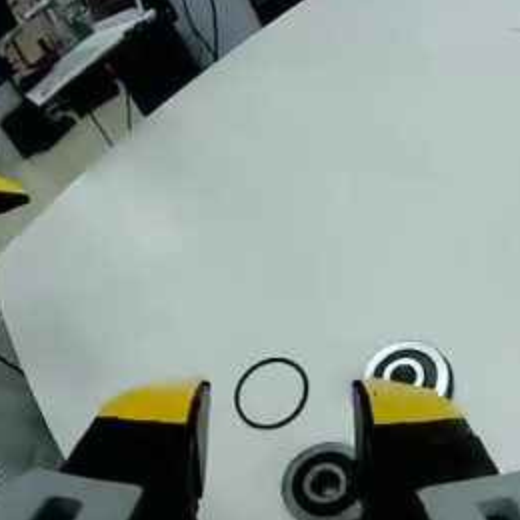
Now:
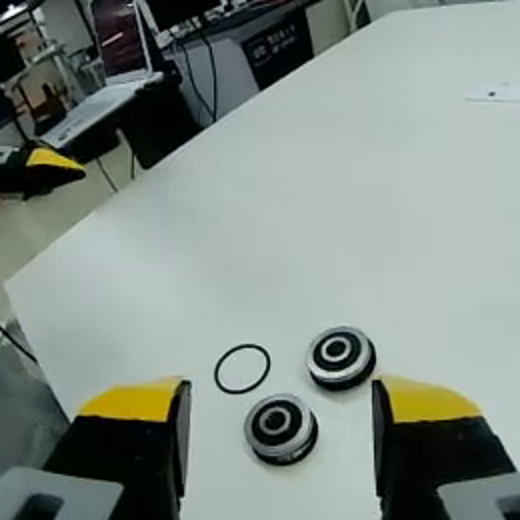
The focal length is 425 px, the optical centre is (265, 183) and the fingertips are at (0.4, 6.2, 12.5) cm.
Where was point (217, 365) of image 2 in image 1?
[238, 382]
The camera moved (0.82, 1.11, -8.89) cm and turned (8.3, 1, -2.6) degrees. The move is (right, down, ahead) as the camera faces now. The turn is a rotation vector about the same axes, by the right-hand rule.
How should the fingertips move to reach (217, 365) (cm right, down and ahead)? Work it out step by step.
In image 1: (238, 382)
Lens distortion: large, but it has little effect on this depth
Corrected for the turn = (238, 382) rotated by (-8.3, -1, 2.6) degrees = (217, 462)
Parallax in y = 462 − 365 = 97 px
Pixels from centre = 462 − 183 = 279 px
Depth = (focal length × move down − pixels from centre × move ahead) / parallax = (425 × 1.11 − 279 × (-8.89)) / 97 = (471.75 − (-2480.31)) / 97 = 2952.06 / 97 = 30.4 cm
Right of the camera ≈ -3.7 cm
Down from the camera ≈ 13.9 cm
Offset = (right, down, depth) − fingertips = (-3.7, 13.9, 30.4) − (0.4, 6.2, 12.5) = (-4.1, 7.7, 17.9) cm
Between the fingers? no
